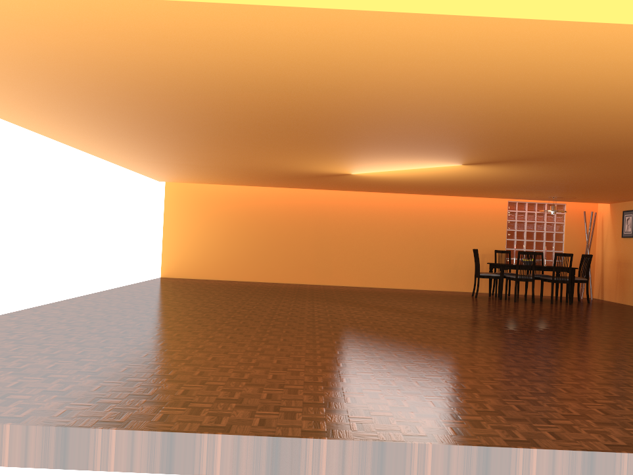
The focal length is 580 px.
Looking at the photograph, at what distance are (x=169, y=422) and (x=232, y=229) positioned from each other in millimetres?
8383

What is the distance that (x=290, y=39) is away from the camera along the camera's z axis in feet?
8.90

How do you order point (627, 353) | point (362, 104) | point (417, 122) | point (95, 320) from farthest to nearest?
point (95, 320), point (627, 353), point (417, 122), point (362, 104)

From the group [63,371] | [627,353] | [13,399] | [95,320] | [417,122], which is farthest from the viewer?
[95,320]

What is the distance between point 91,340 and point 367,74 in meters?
2.68

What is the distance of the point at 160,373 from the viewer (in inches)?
129

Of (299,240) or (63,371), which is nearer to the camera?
(63,371)

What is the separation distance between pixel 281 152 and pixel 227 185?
15.3 ft

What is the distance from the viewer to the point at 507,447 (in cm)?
232

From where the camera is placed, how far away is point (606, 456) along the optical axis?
2.33m

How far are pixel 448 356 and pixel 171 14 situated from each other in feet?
9.70

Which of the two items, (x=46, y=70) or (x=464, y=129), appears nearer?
(x=46, y=70)

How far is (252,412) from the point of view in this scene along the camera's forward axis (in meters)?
2.63

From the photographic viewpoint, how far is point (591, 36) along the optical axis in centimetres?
249

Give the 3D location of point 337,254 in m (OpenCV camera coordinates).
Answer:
(0.39, 0.32, 10.72)

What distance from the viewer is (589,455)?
7.63 ft

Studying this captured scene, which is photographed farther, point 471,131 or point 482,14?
point 471,131

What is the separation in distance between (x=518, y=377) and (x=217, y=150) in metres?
3.97

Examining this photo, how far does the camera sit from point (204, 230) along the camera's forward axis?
10.7 meters

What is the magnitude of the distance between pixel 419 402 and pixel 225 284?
7.14 metres

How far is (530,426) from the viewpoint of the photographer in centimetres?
262

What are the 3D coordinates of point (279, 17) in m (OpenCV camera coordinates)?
(-0.15, -0.92, 2.45)

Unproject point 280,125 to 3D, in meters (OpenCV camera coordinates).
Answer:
(-0.29, -0.91, 4.76)
